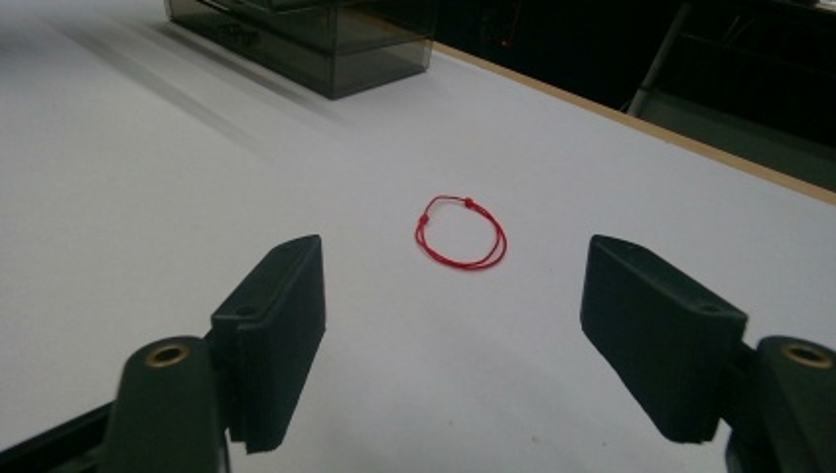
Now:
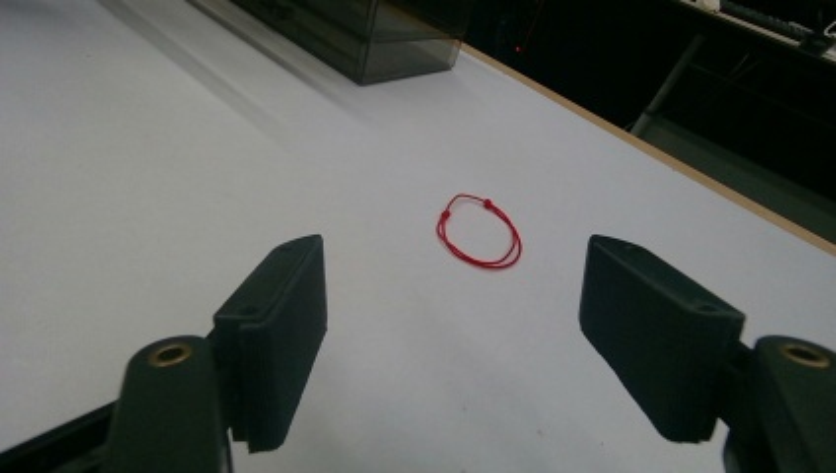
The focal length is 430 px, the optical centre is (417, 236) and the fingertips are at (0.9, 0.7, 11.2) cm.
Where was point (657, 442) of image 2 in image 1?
[662, 440]
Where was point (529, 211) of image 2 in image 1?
[513, 205]
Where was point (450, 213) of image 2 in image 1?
[429, 217]
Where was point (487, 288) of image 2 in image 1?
[471, 290]
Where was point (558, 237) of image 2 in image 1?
[546, 228]
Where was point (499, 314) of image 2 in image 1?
[485, 317]
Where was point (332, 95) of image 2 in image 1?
[305, 111]
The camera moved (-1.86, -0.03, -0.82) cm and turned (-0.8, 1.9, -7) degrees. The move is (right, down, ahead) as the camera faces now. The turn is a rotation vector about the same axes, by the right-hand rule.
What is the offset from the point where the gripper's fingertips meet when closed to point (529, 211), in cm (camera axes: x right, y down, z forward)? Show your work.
Match in image 1: (513, 205)
Lens distortion: small
Corrected for the turn = (513, 205) rotated by (0.8, -1.9, 7) degrees = (502, 210)
Parallax in x = 502 - 529 = -27 px
Pixels from centre = 502 - 417 = 85 px
Depth = (focal length × move right - pixels from centre × move ahead) / parallax = (430 × (-1.86) - 85 × (-0.82)) / (-27) = (-799.8 - (-69.7)) / (-27) = -730.1 / (-27) = 27.0 cm
Right of the camera = (x - centre x) × depth / focal length = (529 - 417) × 27.0 / 430 = 7.0 cm
Down from the camera = (y - centre y) × depth / focal length = (211 - 236) × 27.0 / 430 = -1.6 cm
Offset = (right, down, depth) - fingertips = (7.0, -1.6, 27.0) - (0.9, 0.7, 11.2) = (6.1, -2.3, 15.8) cm
Between the fingers? no
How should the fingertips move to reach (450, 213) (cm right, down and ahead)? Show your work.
Match in image 1: (429, 217)
Lens distortion: small
Corrected for the turn = (429, 217) rotated by (0.8, -1.9, 7) degrees = (417, 212)
Parallax in x = 417 - 450 = -33 px
Pixels from centre = 417 - 417 = 0 px
Depth = (focal length × move right - pixels from centre × move ahead) / parallax = (430 × (-1.86) - 0 × (-0.82)) / (-33) = (-799.8 - 0) / (-33) = -799.8 / (-33) = 24.2 cm
Right of the camera = (x - centre x) × depth / focal length = (450 - 417) × 24.2 / 430 = 1.9 cm
Down from the camera = (y - centre y) × depth / focal length = (213 - 236) × 24.2 / 430 = -1.3 cm
Offset = (right, down, depth) - fingertips = (1.9, -1.3, 24.2) - (0.9, 0.7, 11.2) = (1.0, -2.0, 13.0) cm
Between the fingers? no
